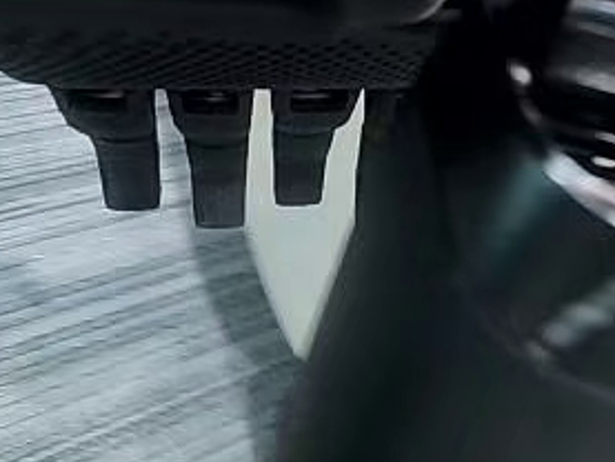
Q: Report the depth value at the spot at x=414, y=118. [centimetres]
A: 6.8 centimetres
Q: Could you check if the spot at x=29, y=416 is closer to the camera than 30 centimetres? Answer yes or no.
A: No
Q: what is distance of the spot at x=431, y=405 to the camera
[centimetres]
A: 6.8 centimetres
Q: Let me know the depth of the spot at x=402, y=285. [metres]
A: 0.068 metres
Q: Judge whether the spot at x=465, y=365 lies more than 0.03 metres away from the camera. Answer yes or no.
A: Yes
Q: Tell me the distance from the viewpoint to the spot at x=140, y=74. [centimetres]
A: 8.2 centimetres
